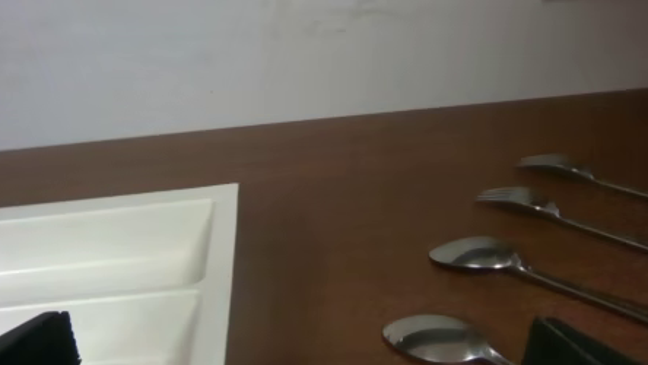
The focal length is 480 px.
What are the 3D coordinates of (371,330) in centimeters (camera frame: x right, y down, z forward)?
(3.1, 10.0, 32.6)

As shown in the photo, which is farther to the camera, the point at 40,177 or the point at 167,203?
the point at 40,177

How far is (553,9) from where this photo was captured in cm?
59.9

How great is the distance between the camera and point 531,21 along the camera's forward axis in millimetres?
603

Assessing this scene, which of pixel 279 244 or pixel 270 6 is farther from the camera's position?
pixel 270 6

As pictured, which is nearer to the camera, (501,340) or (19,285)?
(501,340)

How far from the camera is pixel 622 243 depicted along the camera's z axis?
39.3 cm

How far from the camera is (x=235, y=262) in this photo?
391 millimetres

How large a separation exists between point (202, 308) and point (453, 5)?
0.48m

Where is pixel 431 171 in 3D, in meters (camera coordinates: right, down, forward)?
(0.111, -0.012, 0.502)

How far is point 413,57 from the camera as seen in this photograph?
608 mm

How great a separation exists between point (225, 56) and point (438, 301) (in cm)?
39.3

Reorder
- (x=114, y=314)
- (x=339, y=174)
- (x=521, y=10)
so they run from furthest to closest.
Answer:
1. (x=521, y=10)
2. (x=339, y=174)
3. (x=114, y=314)

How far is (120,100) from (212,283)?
394 mm

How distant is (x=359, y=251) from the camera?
0.40 m

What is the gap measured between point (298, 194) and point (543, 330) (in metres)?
0.39

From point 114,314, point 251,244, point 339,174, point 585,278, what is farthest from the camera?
point 339,174

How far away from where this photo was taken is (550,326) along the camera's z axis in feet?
0.29

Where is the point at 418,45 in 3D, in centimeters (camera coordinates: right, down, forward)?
(11.8, -17.3, 60.1)

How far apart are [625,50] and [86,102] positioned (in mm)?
706

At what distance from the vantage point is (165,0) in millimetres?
540

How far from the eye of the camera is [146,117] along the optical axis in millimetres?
605

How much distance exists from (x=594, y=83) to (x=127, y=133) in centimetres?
63.2
